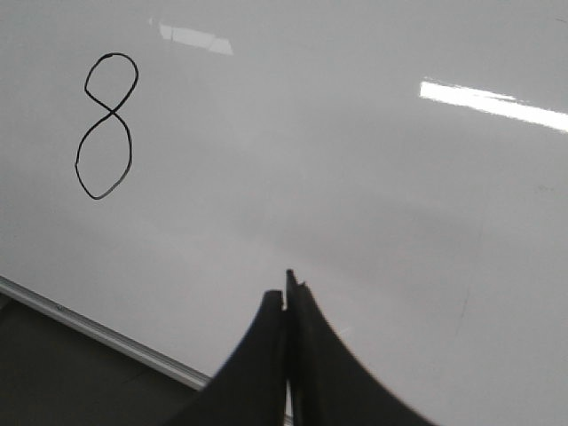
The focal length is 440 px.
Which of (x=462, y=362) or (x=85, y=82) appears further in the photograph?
(x=85, y=82)

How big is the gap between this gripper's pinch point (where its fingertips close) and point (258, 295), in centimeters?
26.7

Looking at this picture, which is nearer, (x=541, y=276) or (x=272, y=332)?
(x=272, y=332)

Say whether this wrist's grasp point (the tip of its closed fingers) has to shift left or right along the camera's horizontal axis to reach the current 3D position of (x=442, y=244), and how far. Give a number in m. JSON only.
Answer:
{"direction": "right", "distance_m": 0.112}

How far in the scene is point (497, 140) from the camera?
0.29 meters

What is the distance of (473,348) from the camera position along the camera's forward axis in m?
0.32

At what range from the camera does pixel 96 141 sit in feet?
1.34

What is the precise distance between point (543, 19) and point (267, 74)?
185 mm

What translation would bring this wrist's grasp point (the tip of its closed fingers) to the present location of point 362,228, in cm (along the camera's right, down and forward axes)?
(5.9, -1.2, 21.7)

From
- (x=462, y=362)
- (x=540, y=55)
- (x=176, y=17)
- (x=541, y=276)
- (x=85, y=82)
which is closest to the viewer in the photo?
(x=540, y=55)

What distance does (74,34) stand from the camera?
0.40m

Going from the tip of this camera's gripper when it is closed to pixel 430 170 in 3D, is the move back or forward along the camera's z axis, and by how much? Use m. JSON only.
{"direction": "forward", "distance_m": 0.191}

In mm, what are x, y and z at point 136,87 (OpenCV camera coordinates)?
(-126, -100, 382)

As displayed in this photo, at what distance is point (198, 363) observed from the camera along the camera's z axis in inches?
16.39

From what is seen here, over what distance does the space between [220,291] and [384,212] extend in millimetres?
164

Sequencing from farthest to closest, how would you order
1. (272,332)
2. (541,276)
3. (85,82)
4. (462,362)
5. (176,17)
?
(85,82) > (176,17) > (462,362) > (541,276) > (272,332)

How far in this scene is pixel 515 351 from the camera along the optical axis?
31.0cm

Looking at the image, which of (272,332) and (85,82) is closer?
(272,332)

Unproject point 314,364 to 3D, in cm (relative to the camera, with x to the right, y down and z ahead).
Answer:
(0.6, 2.9, 7.8)

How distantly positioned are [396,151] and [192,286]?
0.22 metres

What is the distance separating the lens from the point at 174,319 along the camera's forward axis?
416 millimetres

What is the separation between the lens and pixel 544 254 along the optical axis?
0.29 m

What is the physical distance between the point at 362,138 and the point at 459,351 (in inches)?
6.75

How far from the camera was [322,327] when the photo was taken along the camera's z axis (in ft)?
0.30

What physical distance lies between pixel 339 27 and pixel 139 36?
17.2cm

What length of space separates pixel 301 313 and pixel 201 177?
0.29 m

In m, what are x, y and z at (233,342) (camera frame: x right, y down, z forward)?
(-0.043, 0.126, 0.397)
